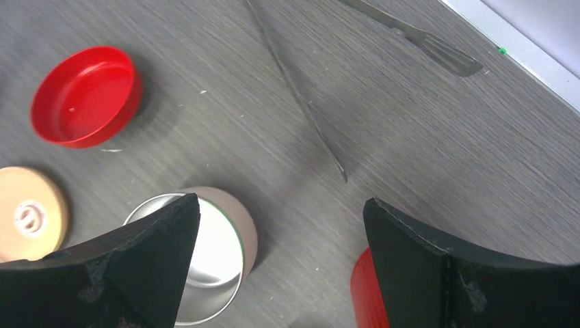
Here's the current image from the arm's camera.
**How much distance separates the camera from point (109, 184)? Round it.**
About 33 cm from the camera.

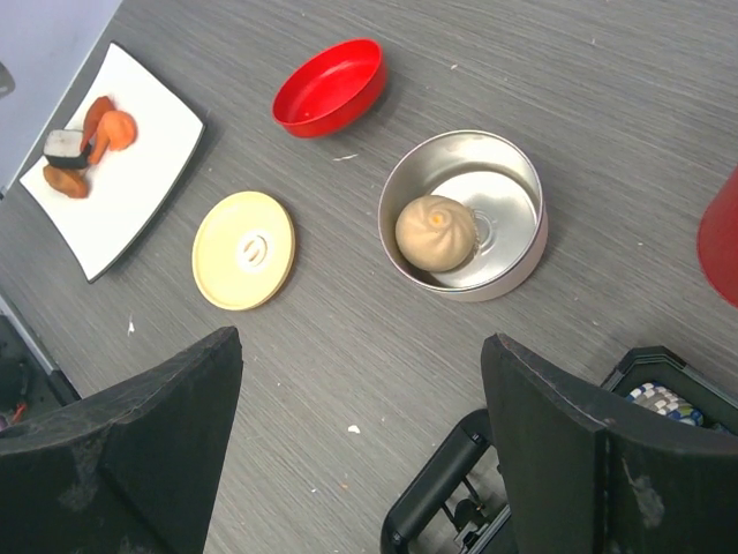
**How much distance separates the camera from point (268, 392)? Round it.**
About 45 cm from the camera.

